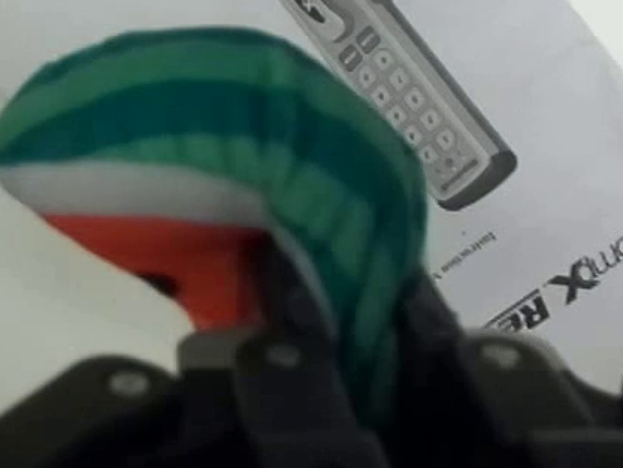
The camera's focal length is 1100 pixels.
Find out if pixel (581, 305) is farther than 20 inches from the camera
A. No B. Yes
A.
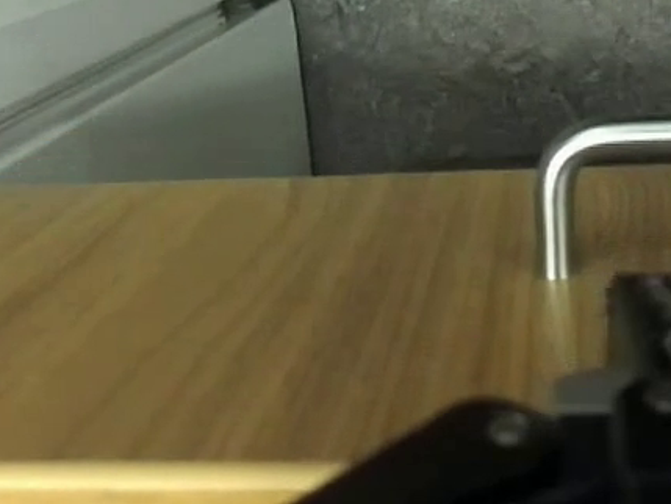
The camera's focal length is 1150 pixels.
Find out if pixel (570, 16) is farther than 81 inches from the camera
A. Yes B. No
B.
